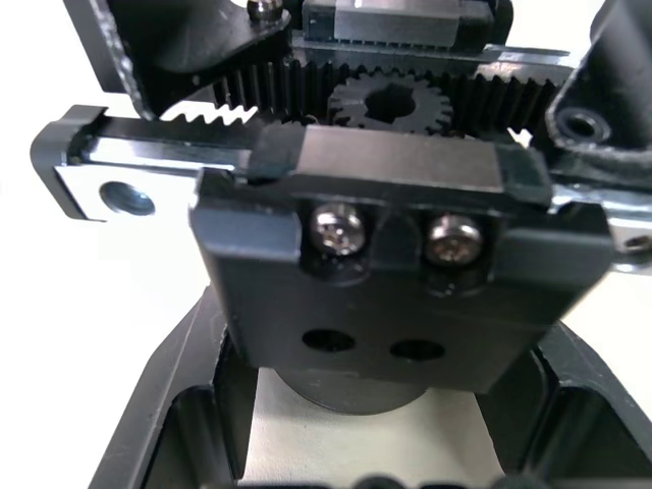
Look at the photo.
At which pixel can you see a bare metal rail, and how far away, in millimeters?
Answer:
column 112, row 194, 62 mm
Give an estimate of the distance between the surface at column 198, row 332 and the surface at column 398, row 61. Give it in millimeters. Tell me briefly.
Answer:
Around 59 mm, point to point.
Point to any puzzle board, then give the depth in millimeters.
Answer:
I can't see the puzzle board here.
